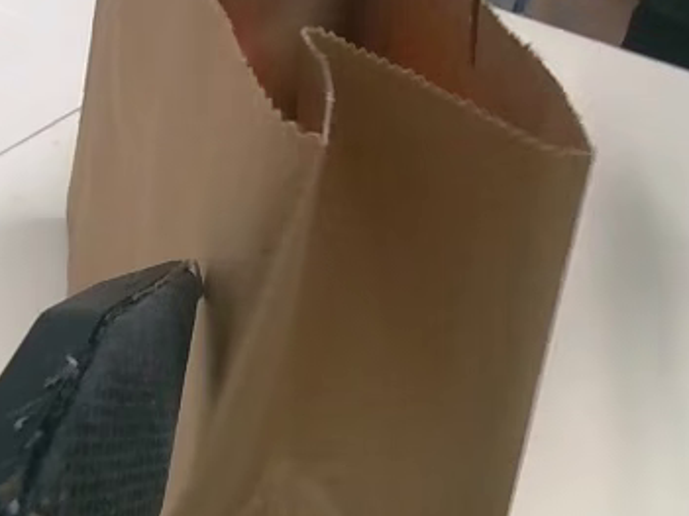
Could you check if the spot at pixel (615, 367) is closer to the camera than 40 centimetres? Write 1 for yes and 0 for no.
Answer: 1
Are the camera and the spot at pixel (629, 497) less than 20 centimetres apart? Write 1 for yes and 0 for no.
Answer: 0
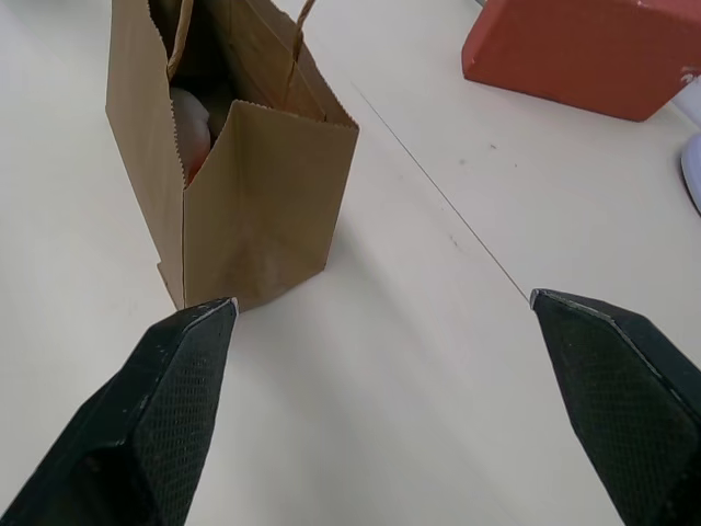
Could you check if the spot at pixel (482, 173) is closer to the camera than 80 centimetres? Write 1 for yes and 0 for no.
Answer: 1
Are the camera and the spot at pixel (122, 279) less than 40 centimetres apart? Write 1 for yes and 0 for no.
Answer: 1
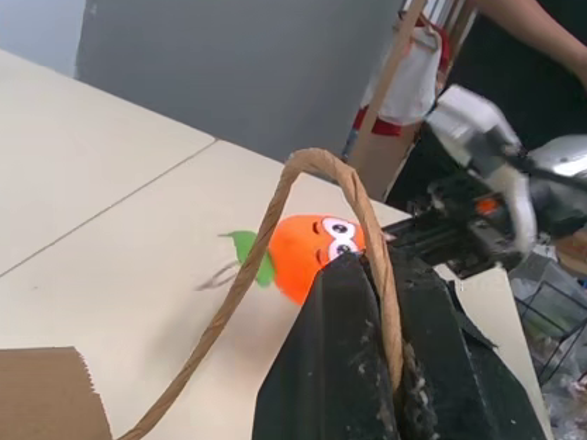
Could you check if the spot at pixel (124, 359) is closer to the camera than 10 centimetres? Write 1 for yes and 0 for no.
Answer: 0
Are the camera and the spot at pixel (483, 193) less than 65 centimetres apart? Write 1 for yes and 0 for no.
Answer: 1
